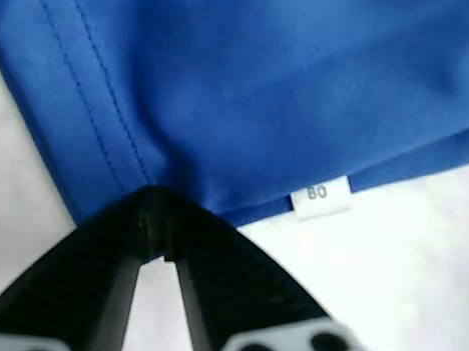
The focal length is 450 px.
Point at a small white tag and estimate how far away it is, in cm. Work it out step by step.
Location: (318, 194)
Opposite edges: (293, 208), (351, 191)
Size in the image = √((351 − 293)² + (208 − 191)²) = 60 px
Actual size ≈ 1.5 cm
Depth = focal length × actual size ÷ size in the image = 450 × 1.5 ÷ 60 = 11.2 cm
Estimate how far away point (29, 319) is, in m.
0.084
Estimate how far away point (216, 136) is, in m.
0.114
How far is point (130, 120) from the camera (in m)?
0.116
